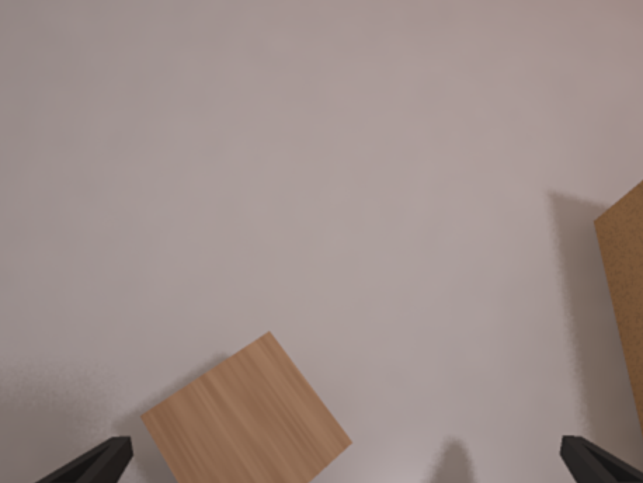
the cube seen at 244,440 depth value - 8.4 cm
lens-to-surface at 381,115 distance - 19.9 cm
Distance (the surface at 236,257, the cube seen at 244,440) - 7.1 cm
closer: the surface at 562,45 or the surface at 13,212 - the surface at 13,212
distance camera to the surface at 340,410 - 11.9 cm
